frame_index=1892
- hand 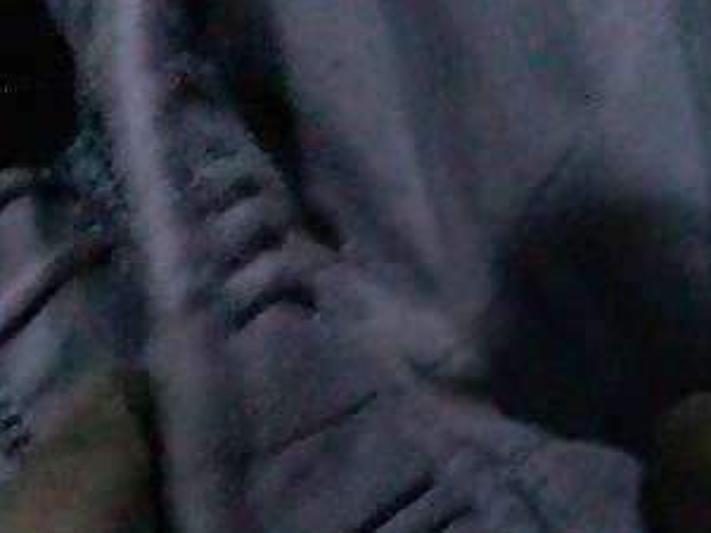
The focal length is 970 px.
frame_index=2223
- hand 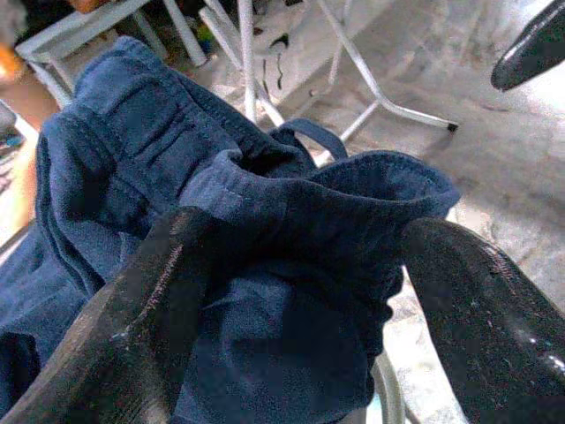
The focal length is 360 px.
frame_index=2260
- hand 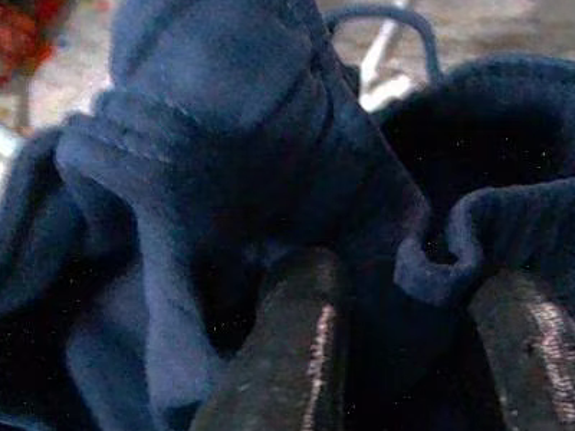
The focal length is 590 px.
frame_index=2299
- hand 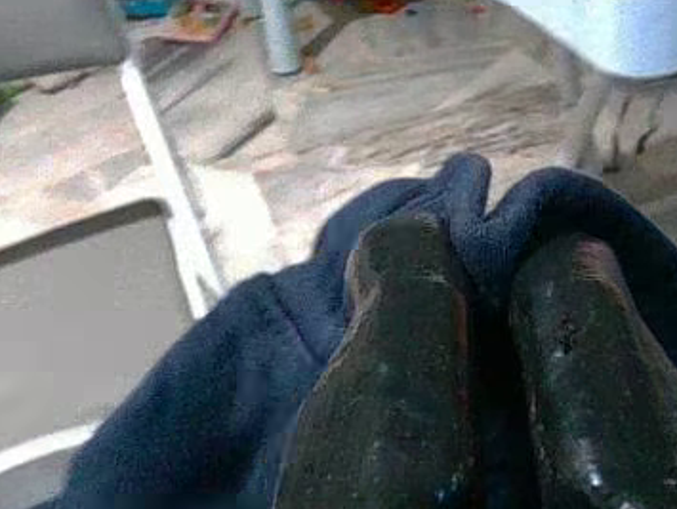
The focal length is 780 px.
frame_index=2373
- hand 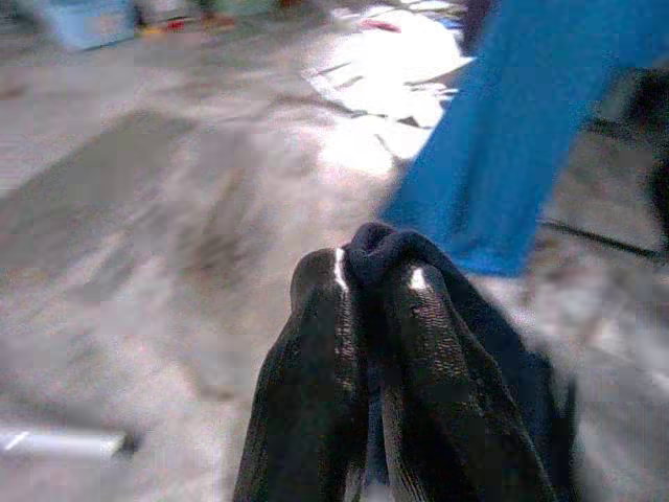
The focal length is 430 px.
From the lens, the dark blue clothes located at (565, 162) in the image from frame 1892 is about 4.1 in away.
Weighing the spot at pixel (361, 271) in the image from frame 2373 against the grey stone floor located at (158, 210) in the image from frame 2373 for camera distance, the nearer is the spot at pixel (361, 271) in the image from frame 2373.
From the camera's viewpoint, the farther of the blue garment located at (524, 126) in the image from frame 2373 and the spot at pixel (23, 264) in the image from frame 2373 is the spot at pixel (23, 264) in the image from frame 2373.
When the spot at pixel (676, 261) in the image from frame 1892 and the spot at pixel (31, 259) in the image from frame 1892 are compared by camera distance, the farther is the spot at pixel (31, 259) in the image from frame 1892.
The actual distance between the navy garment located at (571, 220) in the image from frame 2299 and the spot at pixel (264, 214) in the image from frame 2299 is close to 54.2 in.
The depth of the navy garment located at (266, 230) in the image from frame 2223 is 4.2 in.
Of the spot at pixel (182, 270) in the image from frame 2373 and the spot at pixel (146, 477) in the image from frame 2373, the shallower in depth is the spot at pixel (146, 477) in the image from frame 2373.
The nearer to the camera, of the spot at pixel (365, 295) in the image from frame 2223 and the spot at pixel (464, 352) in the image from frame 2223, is the spot at pixel (464, 352) in the image from frame 2223.
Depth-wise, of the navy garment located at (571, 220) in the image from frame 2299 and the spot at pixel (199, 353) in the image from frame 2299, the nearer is the navy garment located at (571, 220) in the image from frame 2299.
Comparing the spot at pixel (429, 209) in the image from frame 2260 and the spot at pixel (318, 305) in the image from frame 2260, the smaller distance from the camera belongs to the spot at pixel (318, 305) in the image from frame 2260.
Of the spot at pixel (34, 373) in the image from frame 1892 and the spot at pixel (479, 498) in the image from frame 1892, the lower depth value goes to the spot at pixel (479, 498) in the image from frame 1892.
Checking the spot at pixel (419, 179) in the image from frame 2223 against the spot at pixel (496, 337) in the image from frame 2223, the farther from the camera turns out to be the spot at pixel (419, 179) in the image from frame 2223.
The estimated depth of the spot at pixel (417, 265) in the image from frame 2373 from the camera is 3.1 in.
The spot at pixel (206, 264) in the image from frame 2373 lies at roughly 38.0 in from the camera.
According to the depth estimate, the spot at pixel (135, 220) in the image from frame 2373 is 40.4 in from the camera.
